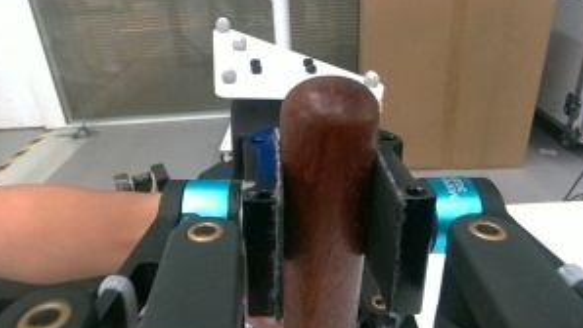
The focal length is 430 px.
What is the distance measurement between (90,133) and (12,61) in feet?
2.181

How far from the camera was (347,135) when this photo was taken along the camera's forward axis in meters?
0.086

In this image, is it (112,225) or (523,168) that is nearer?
(112,225)

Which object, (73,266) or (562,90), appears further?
(562,90)

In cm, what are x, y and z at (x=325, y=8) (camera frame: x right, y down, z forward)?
(19.7, -90.8, 245.1)

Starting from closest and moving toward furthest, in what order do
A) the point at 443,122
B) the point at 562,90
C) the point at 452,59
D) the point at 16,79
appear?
the point at 452,59 → the point at 443,122 → the point at 562,90 → the point at 16,79

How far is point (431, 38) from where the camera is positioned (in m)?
1.728

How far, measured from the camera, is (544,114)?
2222 mm

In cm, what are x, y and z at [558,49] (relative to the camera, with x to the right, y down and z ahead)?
(129.4, -55.7, 207.9)

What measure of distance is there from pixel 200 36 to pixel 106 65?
64.4 centimetres

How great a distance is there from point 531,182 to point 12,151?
284.6cm

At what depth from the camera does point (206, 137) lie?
2.543 meters

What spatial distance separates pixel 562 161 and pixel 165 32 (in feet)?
7.372

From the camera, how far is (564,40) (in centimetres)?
203.2

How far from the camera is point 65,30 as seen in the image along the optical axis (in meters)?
2.532

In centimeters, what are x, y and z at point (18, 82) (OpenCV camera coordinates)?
(-178.6, -53.1, 268.0)

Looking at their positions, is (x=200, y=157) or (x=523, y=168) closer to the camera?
(x=523, y=168)

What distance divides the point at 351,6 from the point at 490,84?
98.7 cm

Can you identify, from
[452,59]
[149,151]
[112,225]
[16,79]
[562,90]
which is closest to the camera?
[112,225]

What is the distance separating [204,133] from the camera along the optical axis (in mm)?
2604

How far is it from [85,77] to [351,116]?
9.731 ft

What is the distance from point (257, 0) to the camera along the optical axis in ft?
8.069

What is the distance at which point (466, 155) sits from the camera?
197.2cm
